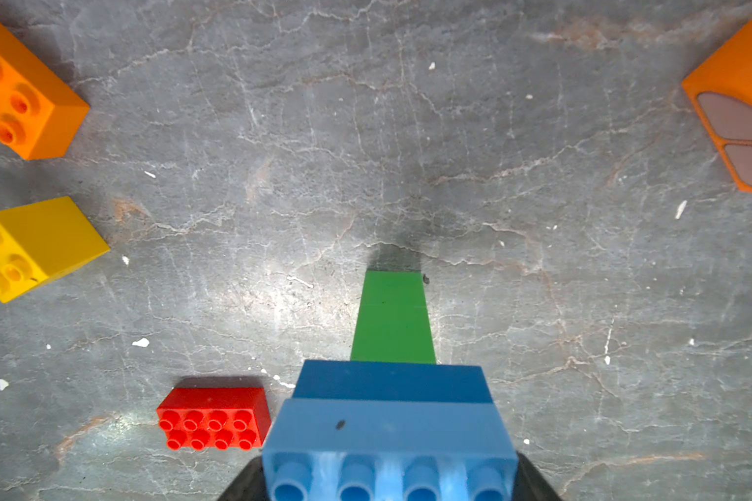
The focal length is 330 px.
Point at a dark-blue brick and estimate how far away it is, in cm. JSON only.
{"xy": [391, 381], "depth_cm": 10.3}
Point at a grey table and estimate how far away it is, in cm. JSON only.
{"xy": [590, 296], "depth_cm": 19.0}
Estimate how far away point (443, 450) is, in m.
0.082
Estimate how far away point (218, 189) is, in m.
0.173
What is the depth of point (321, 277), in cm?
19.1
